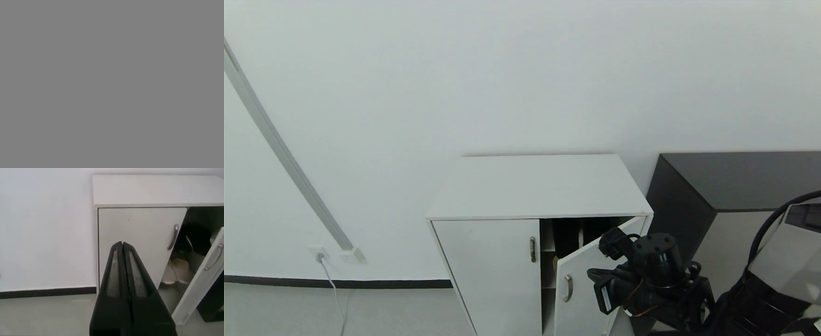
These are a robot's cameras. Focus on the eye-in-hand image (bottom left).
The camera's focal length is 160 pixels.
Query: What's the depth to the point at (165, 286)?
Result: approximately 0.964 m
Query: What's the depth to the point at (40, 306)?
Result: approximately 0.963 m
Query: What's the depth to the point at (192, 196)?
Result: approximately 0.459 m
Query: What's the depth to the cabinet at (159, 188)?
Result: approximately 0.490 m
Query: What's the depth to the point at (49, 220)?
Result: approximately 0.693 m
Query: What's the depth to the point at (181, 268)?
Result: approximately 0.795 m
